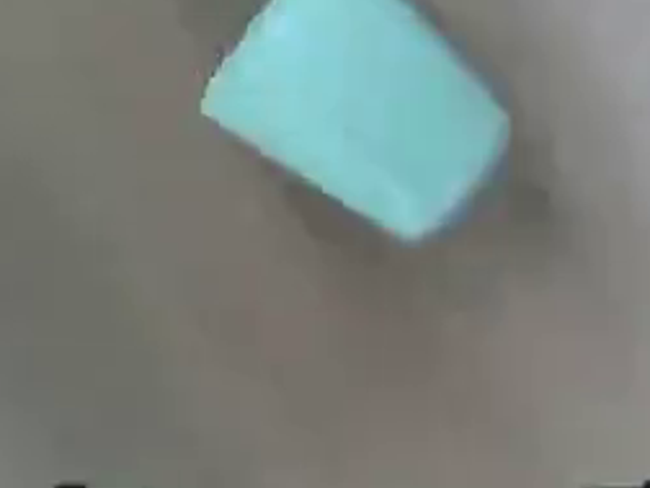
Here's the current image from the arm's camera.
Q1. open gripper how much for the blue IKEA cup?
A1. 8.6 centimeters

